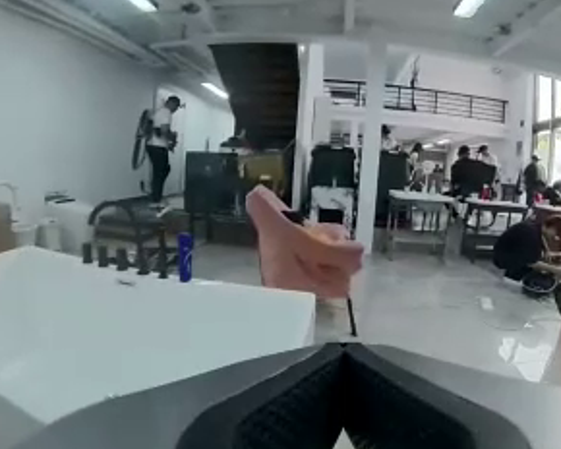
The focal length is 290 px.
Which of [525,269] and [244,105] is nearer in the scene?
[525,269]

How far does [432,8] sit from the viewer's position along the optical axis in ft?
8.010

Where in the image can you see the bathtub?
[86, 331]

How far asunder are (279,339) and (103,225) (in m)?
3.883

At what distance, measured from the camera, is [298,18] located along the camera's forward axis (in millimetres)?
3176

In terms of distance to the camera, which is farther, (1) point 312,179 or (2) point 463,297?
(1) point 312,179

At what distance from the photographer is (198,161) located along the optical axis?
3.854 meters

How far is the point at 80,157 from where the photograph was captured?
366.3 cm

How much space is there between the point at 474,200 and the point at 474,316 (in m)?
1.884

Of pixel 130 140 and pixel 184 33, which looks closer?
pixel 184 33

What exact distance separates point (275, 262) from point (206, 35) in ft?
11.261

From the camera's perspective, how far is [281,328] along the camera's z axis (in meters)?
0.878

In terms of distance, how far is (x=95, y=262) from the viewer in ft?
4.073

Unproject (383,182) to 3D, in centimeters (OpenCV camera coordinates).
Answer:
(135.1, -54.2, 363.3)

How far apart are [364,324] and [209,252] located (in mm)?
1993

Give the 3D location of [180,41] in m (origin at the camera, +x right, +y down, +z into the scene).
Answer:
(-1.478, -2.490, 3.625)

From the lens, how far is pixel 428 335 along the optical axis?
68.59 inches

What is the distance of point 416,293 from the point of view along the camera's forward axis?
7.924 feet
